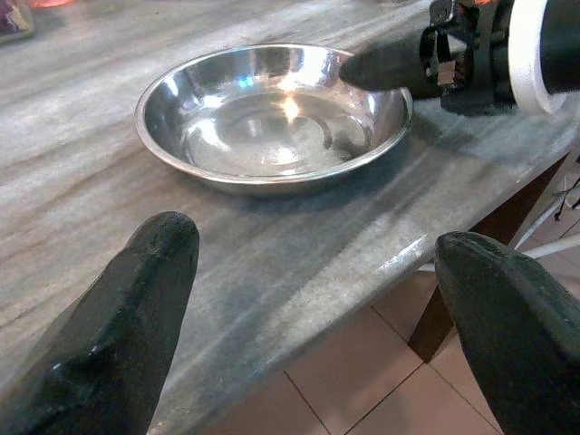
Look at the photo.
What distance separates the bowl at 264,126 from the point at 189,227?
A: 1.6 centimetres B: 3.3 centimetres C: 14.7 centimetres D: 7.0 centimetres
C
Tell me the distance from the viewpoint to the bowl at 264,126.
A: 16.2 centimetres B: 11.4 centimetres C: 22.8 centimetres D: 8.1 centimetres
C
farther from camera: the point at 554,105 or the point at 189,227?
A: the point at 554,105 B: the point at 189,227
A
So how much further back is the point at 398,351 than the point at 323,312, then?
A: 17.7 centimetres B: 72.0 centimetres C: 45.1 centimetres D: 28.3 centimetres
B
